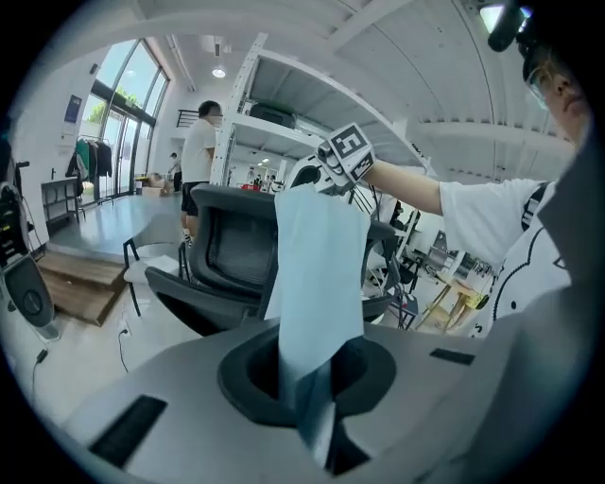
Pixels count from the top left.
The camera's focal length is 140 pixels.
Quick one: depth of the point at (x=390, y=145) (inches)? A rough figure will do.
around 43 in

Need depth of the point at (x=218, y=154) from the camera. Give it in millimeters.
around 527 mm

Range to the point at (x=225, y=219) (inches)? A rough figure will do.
around 7 in

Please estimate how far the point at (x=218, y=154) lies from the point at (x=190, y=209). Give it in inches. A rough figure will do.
around 44 in

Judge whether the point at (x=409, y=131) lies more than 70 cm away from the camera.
yes

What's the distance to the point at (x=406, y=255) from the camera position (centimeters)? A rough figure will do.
around 219 cm

